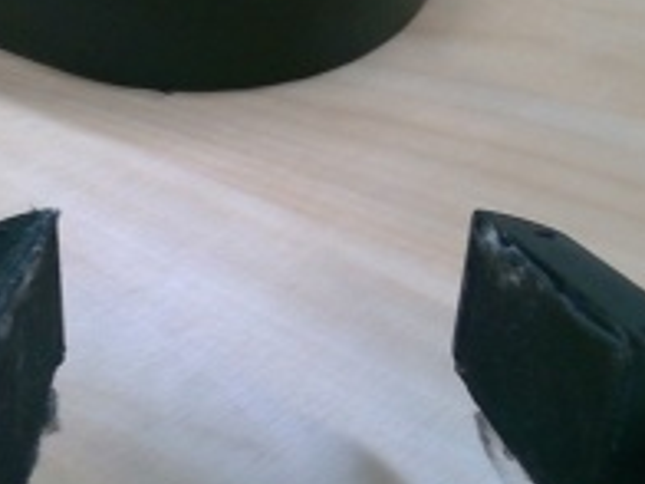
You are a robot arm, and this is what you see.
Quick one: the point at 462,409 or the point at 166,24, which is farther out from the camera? point at 166,24
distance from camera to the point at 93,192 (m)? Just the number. 0.148
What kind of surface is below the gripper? A pale surface with wood grain
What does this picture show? Two dark gripper fingers are open above a pale, wood-grained surface, with the curved edge of a dark object at the top.
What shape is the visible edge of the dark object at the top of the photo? Curved, like part of a circle
